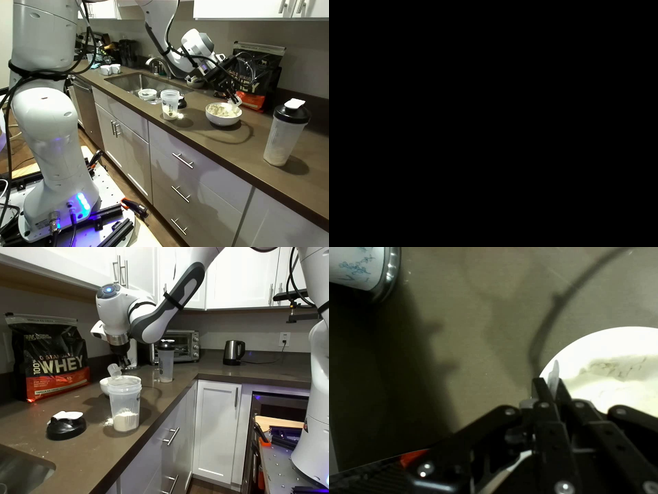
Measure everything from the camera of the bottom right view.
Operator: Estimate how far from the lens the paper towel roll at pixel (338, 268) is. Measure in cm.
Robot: 45.4 cm.
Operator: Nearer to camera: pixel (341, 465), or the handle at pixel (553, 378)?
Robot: The handle at pixel (553, 378).
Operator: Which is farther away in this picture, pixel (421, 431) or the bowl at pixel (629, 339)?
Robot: Pixel (421, 431).
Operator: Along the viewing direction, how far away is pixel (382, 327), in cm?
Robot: 54.0 cm.
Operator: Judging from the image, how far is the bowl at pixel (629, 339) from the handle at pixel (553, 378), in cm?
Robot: 7.3 cm.
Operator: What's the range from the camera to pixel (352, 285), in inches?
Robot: 19.6 in.
